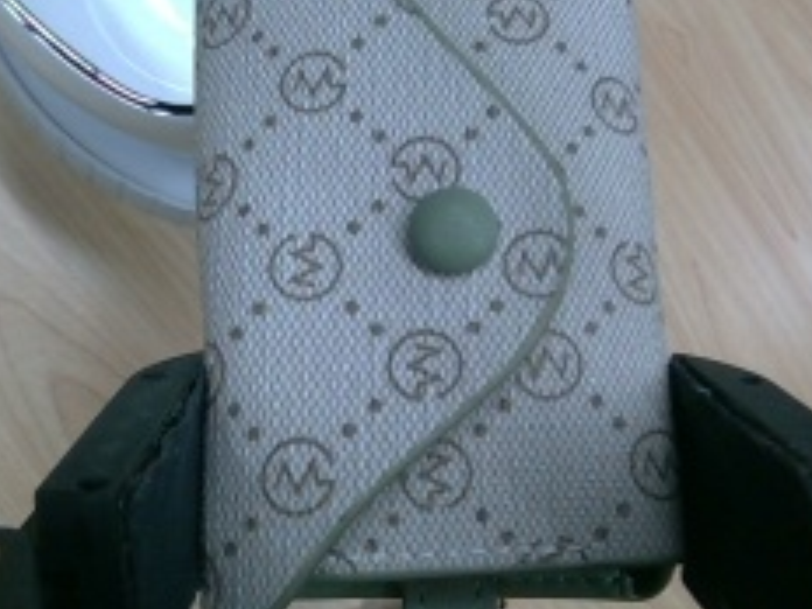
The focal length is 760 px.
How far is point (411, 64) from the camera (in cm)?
8.5
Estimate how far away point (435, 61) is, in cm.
8.5
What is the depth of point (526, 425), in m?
0.08
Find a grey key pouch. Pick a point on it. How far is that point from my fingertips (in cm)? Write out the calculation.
Where the fingertips would meet: at (433, 400), depth ≈ 11.2 cm
Grey key pouch: at (428, 267), depth ≈ 8.1 cm
Forward = object depth - fingertip depth = 8.1 - 11.2 = -3.1 cm
Right of the fingertips ≈ -0.3 cm
Down from the fingertips ≈ -1.6 cm
Total distance = sqrt(forward^2 + right^2 + down^2) = sqrt((-3.1)^2 + (-0.3)^2 + (-1.6)^2) = 3.5 cm
